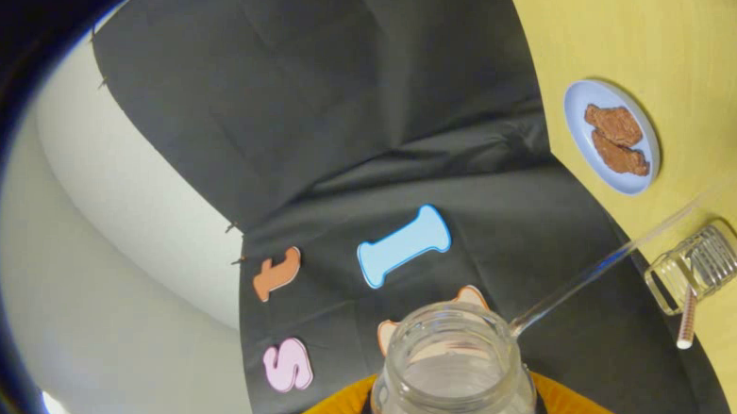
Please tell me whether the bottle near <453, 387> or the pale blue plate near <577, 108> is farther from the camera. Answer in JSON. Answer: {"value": "pale blue plate"}
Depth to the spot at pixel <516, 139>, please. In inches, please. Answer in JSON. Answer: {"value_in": 37.4}
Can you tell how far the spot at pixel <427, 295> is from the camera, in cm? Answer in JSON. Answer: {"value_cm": 74.5}
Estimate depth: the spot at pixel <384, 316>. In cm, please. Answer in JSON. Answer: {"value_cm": 78.5}
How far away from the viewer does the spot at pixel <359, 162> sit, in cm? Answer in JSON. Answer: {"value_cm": 134.9}
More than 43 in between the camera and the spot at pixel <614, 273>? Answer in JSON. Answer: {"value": false}
